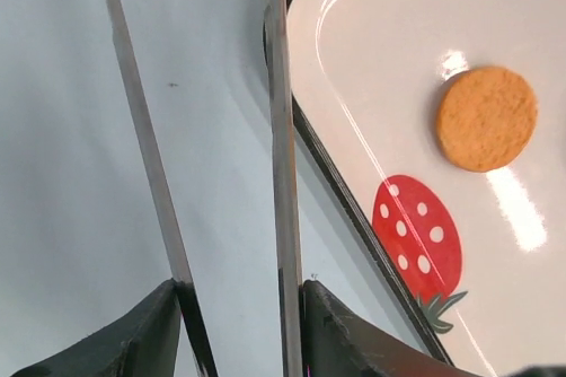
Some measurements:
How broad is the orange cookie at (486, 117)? roughly 4 cm
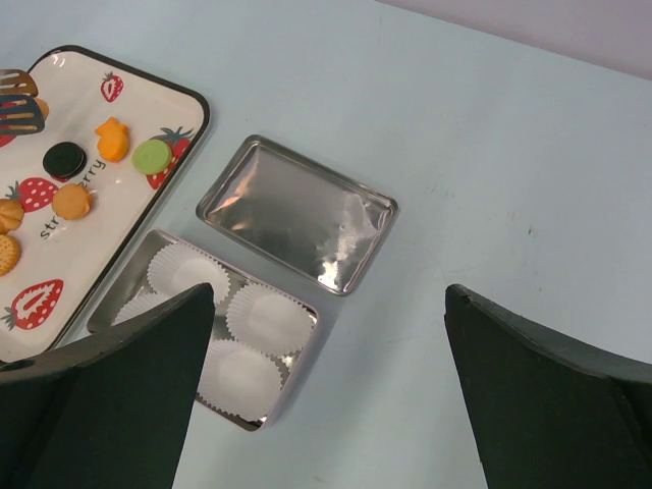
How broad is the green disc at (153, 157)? roughly 4 cm
